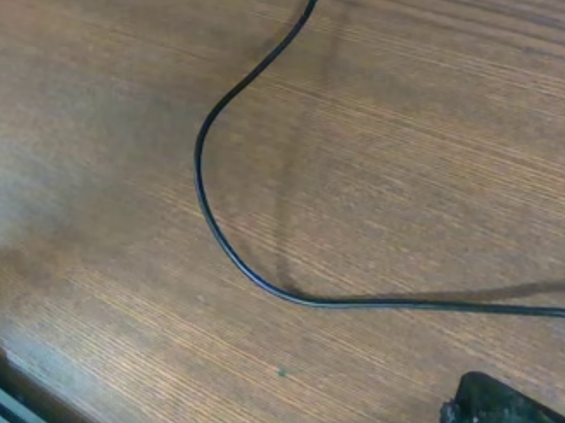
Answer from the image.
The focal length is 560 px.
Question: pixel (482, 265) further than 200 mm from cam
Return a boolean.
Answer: true

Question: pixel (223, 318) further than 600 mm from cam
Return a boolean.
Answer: false

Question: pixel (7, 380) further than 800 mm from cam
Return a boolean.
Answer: false

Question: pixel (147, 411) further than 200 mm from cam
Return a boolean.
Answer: true

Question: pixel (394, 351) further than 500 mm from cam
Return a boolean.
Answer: false

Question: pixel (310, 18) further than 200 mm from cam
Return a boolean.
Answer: true

